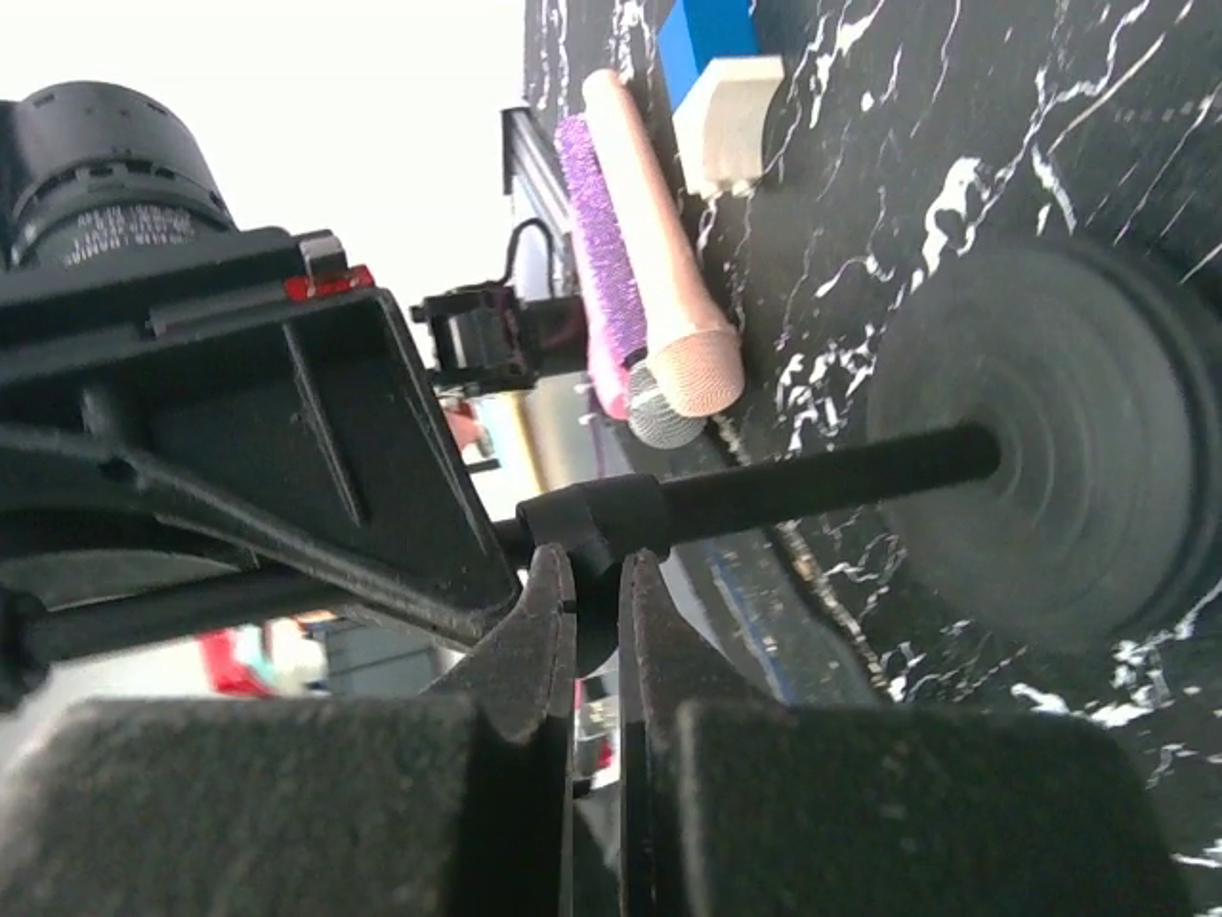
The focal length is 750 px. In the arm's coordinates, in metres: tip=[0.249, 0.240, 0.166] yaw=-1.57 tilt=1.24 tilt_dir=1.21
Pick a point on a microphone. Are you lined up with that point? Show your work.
Microphone: pixel (690, 335)
Where the gripper would land if lowered vertically: (1091, 457)
Offset right in the picture: about -0.214 m
Offset up in the picture: about -0.039 m (measured in the arm's xy plane; from this camera angle, the point appears above the landing spot)
Picture right, in the arm's axes = (cos(yaw), sin(yaw)) = (cos(-1.57), sin(-1.57)) = (0.001, -1.000)
Picture up, in the arm's axes = (-sin(yaw), cos(yaw)) = (1.000, 0.001)
Move = offset right * picture right + offset up * picture up = -0.214 * (0.001, -1.000) + (-0.039) * (1.000, 0.001) = (-0.039, 0.214) m
Goal = tip + move = (0.249, 0.240) + (-0.039, 0.214) = (0.210, 0.454) m
Length of the move = sqrt((-0.039)^2 + 0.214^2) = 0.218 m
Lined up (within 0.02 m)? 0.218 >= 0.02, so no
